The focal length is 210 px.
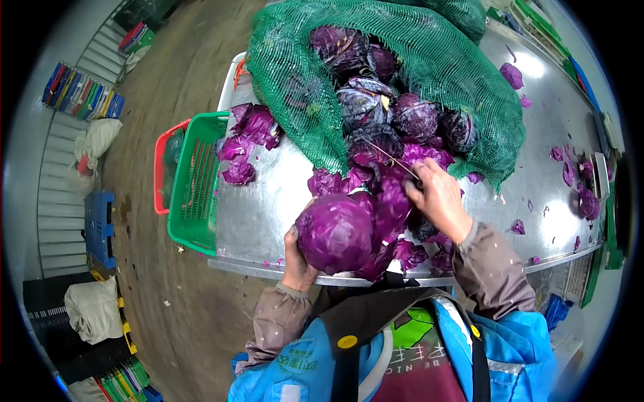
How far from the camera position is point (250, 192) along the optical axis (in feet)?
1.607

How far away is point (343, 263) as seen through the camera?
0.263 meters

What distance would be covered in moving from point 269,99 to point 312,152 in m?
0.144

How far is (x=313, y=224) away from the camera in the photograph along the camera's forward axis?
275mm

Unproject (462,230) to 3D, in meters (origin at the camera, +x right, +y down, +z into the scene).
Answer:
(0.201, 0.034, 0.228)

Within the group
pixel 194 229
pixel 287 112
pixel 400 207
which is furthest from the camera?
pixel 194 229

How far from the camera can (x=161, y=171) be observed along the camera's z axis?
1.125 meters

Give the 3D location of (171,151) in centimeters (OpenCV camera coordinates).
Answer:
(-96.1, -35.9, 109.0)

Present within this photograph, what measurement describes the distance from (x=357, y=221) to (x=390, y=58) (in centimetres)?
38.0

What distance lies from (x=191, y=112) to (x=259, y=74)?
153.6cm

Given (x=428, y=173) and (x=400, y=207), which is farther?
(x=400, y=207)

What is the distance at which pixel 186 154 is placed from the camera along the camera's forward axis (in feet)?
2.620

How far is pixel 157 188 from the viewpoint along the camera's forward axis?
114.3 cm

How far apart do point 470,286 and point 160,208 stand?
1.579 metres

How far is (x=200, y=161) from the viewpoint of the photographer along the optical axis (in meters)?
0.916

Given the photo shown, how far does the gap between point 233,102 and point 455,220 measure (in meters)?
0.617

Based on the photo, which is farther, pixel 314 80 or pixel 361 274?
pixel 361 274

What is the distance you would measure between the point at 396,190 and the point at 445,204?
9.8 cm

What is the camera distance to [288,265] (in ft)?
1.050

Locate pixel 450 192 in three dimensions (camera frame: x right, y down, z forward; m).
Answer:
(0.189, -0.019, 0.244)

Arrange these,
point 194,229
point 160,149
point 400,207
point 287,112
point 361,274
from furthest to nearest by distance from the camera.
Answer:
point 160,149 > point 194,229 > point 361,274 > point 287,112 > point 400,207

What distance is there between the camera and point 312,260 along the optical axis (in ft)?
0.909

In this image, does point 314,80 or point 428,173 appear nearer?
point 428,173
